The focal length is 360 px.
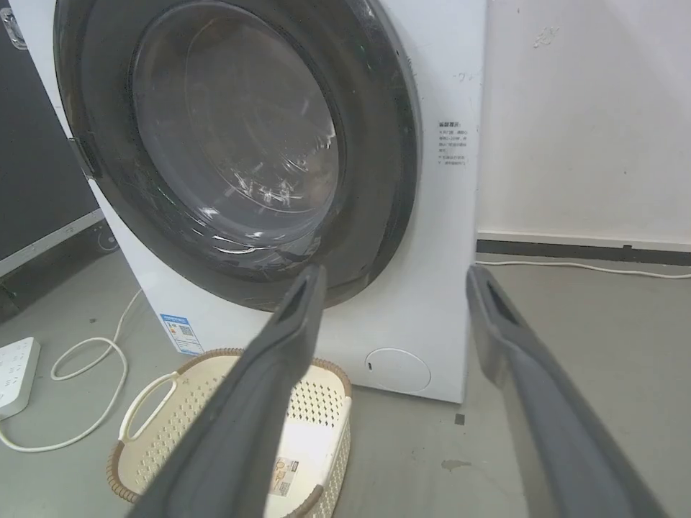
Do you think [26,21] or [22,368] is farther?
[22,368]

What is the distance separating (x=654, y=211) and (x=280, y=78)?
3.003 feet

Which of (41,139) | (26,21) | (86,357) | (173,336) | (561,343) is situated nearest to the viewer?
(26,21)

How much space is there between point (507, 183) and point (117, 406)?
1.017 metres

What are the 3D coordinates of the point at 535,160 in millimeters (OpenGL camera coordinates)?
(472, 245, -825)

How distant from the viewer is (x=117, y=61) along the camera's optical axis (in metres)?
0.454

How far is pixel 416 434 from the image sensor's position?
590 mm

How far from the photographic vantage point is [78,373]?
0.847m

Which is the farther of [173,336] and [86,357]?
[86,357]

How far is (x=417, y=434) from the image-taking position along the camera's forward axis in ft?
1.935

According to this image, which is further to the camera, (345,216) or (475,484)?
(475,484)

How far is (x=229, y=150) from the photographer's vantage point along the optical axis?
0.522 meters

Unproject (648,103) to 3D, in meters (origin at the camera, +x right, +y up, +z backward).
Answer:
(0.659, 0.340, -0.678)

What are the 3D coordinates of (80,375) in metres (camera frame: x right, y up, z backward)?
(-0.595, -0.262, -0.842)

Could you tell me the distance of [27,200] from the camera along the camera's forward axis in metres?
1.057

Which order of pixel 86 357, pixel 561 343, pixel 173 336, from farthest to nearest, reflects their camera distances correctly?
pixel 86 357, pixel 173 336, pixel 561 343

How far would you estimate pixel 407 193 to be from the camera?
0.358m

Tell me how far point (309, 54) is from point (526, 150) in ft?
2.224

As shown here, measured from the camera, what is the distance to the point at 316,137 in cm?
44.7

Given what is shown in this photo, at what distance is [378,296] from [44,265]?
1.381 m

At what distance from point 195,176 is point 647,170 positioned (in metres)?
0.958

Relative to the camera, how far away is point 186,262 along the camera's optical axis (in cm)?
56.8

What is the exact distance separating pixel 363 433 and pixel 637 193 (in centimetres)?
83.7
